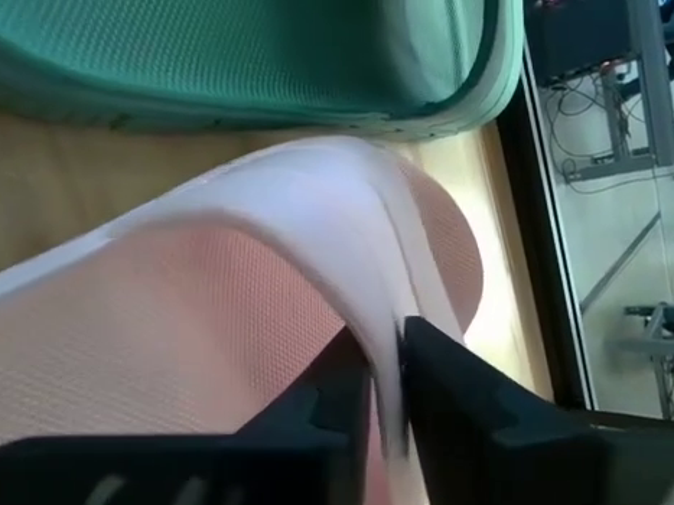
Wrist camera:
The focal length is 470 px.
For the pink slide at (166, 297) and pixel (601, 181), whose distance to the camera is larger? pixel (601, 181)
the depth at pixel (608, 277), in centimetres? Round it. around 299 centimetres
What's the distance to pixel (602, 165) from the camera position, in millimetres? around 2629 millimetres
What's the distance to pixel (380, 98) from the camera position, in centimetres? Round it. around 17 centimetres
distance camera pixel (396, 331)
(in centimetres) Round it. around 9 centimetres
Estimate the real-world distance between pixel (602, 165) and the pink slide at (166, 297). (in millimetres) around 3005 millimetres
